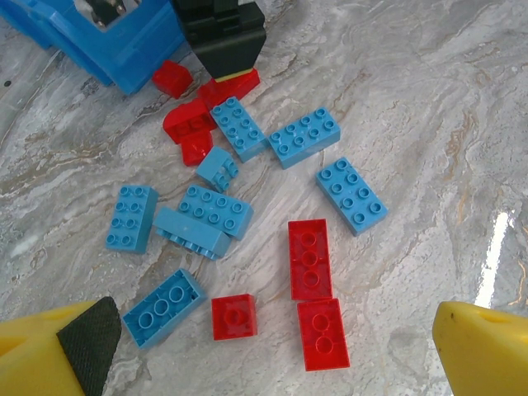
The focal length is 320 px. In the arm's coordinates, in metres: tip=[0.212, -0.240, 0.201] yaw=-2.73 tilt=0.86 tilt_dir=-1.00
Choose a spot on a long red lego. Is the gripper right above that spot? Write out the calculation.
Long red lego: at (323, 338)
Spot straight below the gripper: (314, 329)
Offset right in the image ≈ 0.006 m
Offset up in the image ≈ -0.006 m
Image right, in the arm's axes = (cos(yaw), sin(yaw)) = (cos(-2.73), sin(-2.73)) = (-0.916, -0.400)
Image up, in the arm's axes = (-sin(yaw), cos(yaw)) = (0.400, -0.916)
Move = offset right * image right + offset up * image up = 0.006 * (-0.916, -0.400) + (-0.006) * (0.400, -0.916) = (-0.008, 0.003) m
Target = tip + move = (0.212, -0.240) + (-0.008, 0.003) = (0.204, -0.237) m
Distance to move = sqrt((-0.008)^2 + 0.003^2) = 0.009 m
Lined up (within 0.02 m)? 0.009 < 0.02, so yes
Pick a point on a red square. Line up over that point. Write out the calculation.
Red square: at (233, 311)
Spot straight below the gripper: (314, 329)
Offset right in the image ≈ -0.063 m
Offset up in the image ≈ 0.013 m
Image right, in the arm's axes = (cos(yaw), sin(yaw)) = (cos(-2.73), sin(-2.73)) = (-0.916, -0.400)
Image up, in the arm's axes = (-sin(yaw), cos(yaw)) = (0.400, -0.916)
Move = offset right * image right + offset up * image up = -0.063 * (-0.916, -0.400) + 0.013 * (0.400, -0.916) = (0.063, 0.013) m
Target = tip + move = (0.212, -0.240) + (0.063, 0.013) = (0.275, -0.227) m
Distance to move = sqrt(0.063^2 + 0.013^2) = 0.064 m
Already lined up (within 0.02 m)? 0.064 >= 0.02, so no
